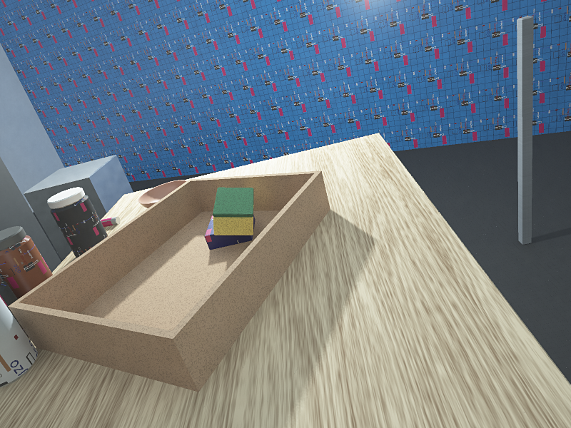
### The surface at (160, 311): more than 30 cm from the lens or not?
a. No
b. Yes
b

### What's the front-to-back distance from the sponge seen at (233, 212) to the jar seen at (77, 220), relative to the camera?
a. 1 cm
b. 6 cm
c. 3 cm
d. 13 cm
d

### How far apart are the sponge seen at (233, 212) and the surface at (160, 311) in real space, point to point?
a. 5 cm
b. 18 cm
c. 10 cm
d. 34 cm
b

